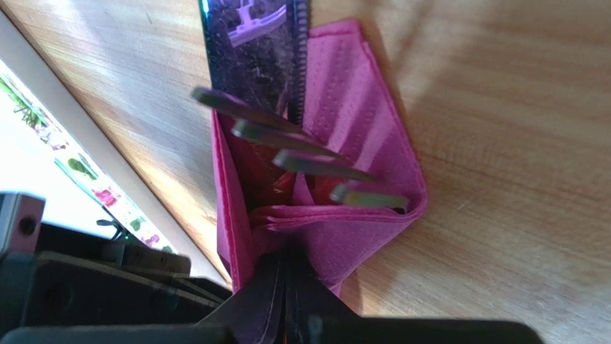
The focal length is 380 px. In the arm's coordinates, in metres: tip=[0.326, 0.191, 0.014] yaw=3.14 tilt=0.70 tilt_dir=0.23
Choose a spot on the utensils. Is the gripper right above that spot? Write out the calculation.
Utensils: at (313, 164)
Spot straight below the gripper: (291, 247)
Error right in the picture ≈ 0.015 m
Error up in the picture ≈ 0.074 m
Picture right, in the arm's axes = (cos(yaw), sin(yaw)) = (cos(3.14), sin(3.14)) = (-1.000, 0.002)
Picture up, in the arm's axes = (-sin(yaw), cos(yaw)) = (-0.002, -1.000)
Move = error right × picture right + error up × picture up = 0.015 × (-1.000, 0.002) + 0.074 × (-0.002, -1.000) = (-0.015, -0.074) m
Target = tip + move = (0.326, 0.191) + (-0.015, -0.074) = (0.311, 0.117) m
Distance to move = √((-0.015)² + (-0.074)²) = 0.076 m
Lined up (within 0.02 m)? 0.076 ≥ 0.02, so no
